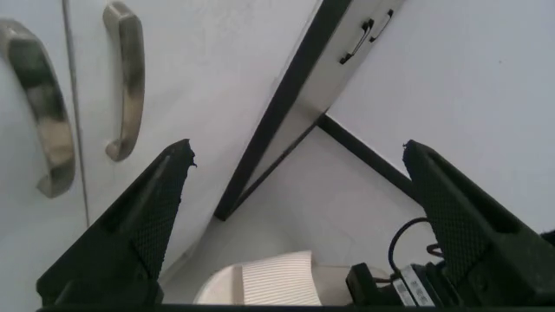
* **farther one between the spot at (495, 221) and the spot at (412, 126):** the spot at (412, 126)
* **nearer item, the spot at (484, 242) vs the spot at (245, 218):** the spot at (484, 242)
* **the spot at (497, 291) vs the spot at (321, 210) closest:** the spot at (497, 291)
